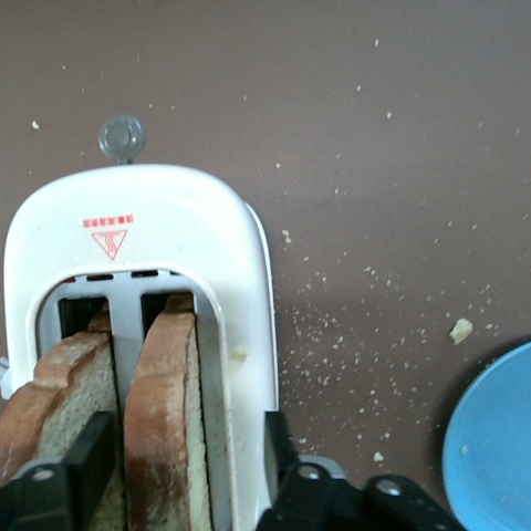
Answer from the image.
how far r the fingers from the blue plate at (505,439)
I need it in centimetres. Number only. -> 29.7
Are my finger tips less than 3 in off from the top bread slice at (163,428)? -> yep
